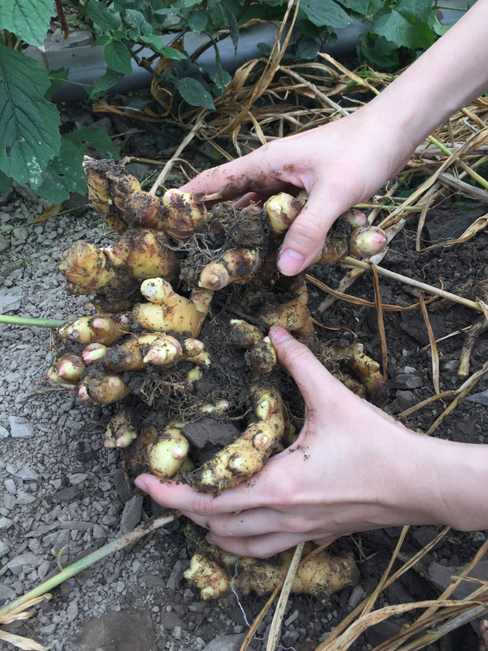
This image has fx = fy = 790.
- I need to know: is the small stone at (x=131, y=513) over 320 millimetres from the camera?
- Yes.
- Which of the two, the surface at (x=286, y=299) or the surface at (x=220, y=503), is further from the camera?
- The surface at (x=286, y=299).
- Assess if the surface at (x=425, y=168) is at a larger distance from the camera than the fresh ginger root at (x=265, y=571).
- Yes.
- Depth reading at the surface at (x=69, y=512)? (Unit: mm) No need to be exact.
- Roughly 596 millimetres.
- Could you tell me how far apart the small stone at (x=131, y=513) and the fresh ginger root at (x=265, y=571) really are? (Unit: mm) No need to be exact.
- Roughly 108 millimetres.
- Please give distance of the surface at (x=286, y=299) from the surface at (x=69, y=512). (Unit: mm) No need to be exact.
- Roughly 231 millimetres.
